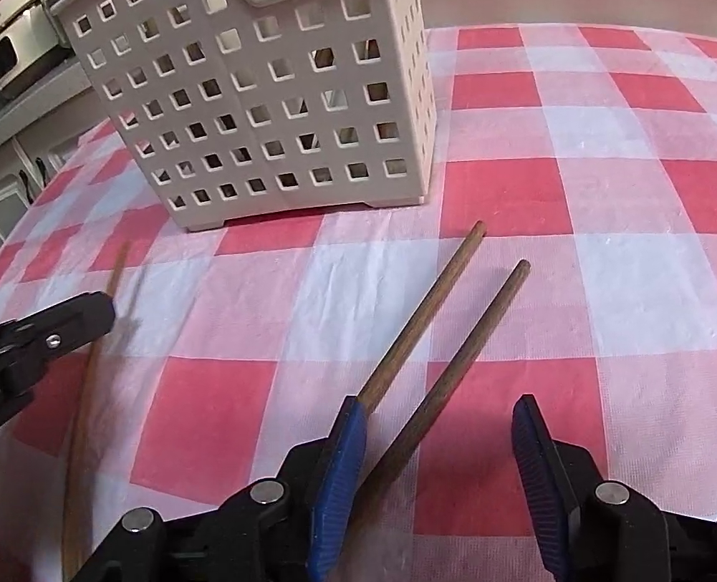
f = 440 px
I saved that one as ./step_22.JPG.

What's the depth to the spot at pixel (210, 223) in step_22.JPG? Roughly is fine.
~9 in
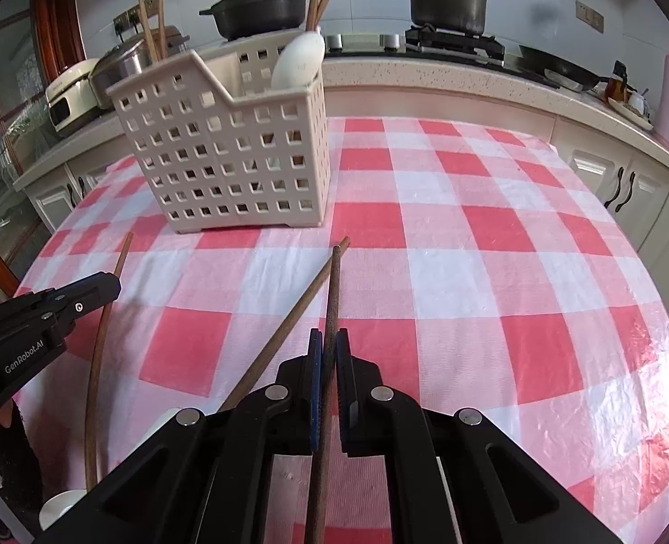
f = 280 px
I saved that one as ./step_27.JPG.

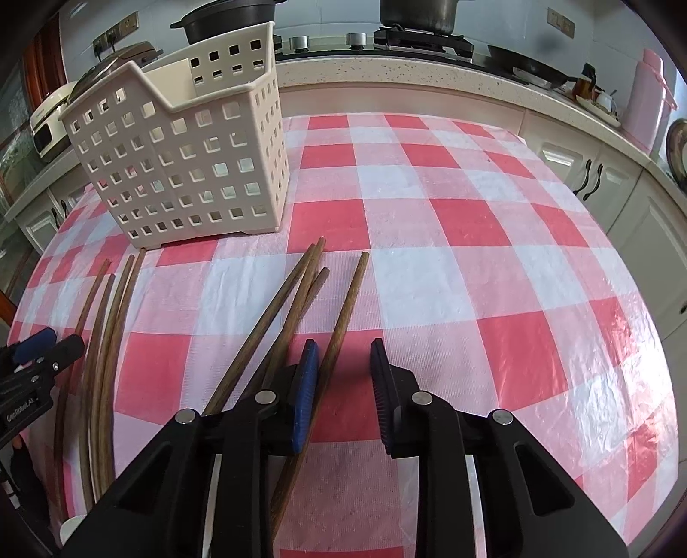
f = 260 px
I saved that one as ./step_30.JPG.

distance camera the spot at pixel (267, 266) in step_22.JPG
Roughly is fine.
~8 in
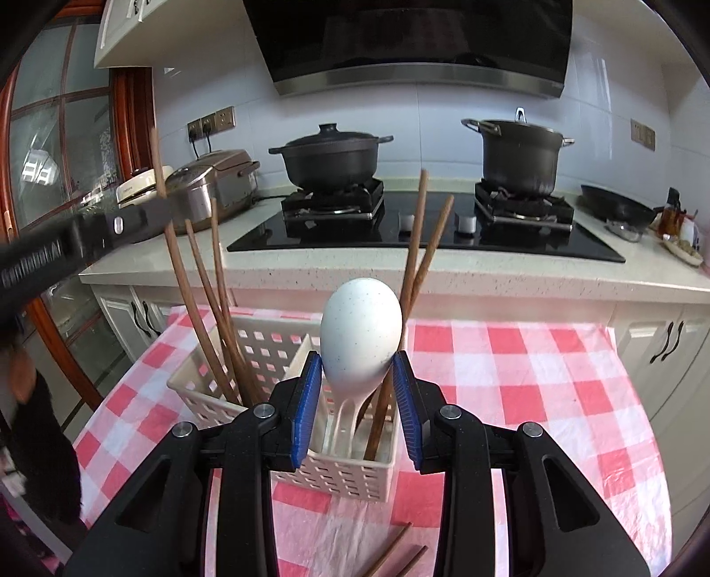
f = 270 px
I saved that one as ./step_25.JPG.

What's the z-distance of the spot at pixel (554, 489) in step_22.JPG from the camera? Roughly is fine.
~3 in
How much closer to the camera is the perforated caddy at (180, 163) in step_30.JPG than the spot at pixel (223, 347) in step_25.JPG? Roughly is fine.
3 in
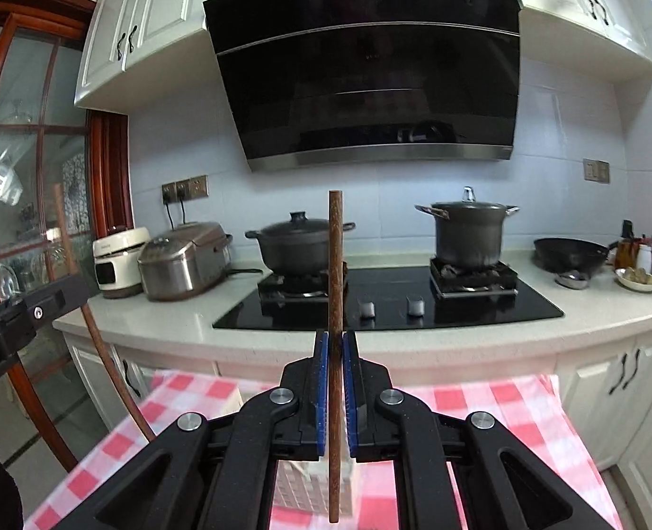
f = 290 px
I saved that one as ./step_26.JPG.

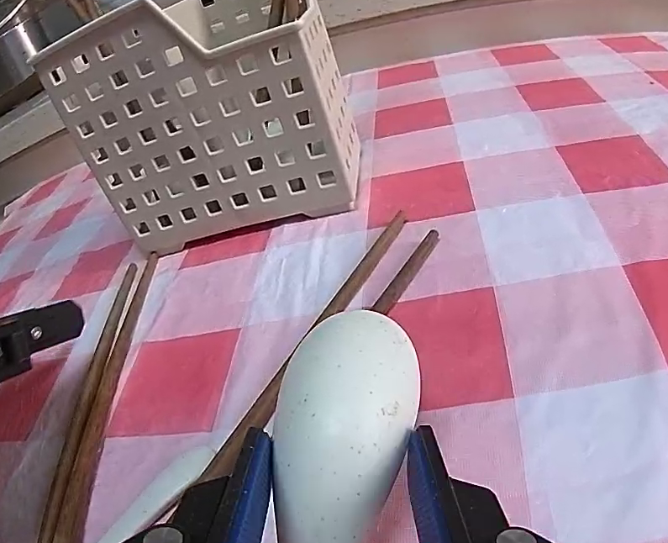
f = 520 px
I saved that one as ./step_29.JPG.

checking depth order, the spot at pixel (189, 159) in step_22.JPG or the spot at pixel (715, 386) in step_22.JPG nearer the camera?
The spot at pixel (715, 386) in step_22.JPG
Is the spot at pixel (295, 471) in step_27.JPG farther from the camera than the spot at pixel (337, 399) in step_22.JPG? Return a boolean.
False
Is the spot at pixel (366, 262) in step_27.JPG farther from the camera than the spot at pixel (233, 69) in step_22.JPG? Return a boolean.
True
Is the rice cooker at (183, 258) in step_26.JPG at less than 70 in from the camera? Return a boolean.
True
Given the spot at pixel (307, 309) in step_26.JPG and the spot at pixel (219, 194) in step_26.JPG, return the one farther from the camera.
The spot at pixel (219, 194) in step_26.JPG
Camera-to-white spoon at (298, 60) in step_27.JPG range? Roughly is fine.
~6 in
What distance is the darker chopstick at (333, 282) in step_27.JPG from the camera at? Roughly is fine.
~7 in
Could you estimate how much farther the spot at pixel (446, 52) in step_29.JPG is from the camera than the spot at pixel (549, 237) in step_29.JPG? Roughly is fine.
~10 in
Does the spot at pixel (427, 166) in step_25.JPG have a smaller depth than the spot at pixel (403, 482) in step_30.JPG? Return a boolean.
False
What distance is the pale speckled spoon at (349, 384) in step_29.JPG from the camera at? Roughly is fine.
~5 in
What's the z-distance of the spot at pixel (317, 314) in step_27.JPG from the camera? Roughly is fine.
~6 in
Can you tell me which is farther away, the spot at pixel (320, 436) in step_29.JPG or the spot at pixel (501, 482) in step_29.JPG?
The spot at pixel (501, 482) in step_29.JPG
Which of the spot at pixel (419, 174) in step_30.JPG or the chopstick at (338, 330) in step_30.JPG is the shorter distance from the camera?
The chopstick at (338, 330) in step_30.JPG
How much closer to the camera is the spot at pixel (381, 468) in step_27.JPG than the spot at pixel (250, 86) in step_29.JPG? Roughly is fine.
5 in
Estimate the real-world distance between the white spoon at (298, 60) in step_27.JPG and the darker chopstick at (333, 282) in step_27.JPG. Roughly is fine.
~6 in
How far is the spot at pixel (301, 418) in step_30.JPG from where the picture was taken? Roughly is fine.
~3 in
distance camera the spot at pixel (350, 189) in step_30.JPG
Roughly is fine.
~8 in
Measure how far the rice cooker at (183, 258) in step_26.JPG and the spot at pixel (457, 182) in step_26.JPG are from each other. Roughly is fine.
~37 in
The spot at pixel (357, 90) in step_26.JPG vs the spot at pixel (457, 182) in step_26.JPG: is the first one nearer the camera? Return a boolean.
True
